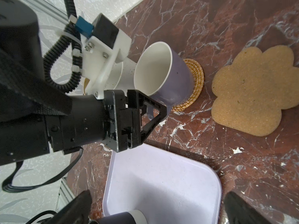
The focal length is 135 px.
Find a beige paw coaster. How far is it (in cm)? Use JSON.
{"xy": [260, 89], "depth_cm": 19.3}
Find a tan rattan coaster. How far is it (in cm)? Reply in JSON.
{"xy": [196, 76], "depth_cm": 26.8}
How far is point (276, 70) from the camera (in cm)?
18.3
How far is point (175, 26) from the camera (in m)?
0.331
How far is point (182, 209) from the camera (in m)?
0.246
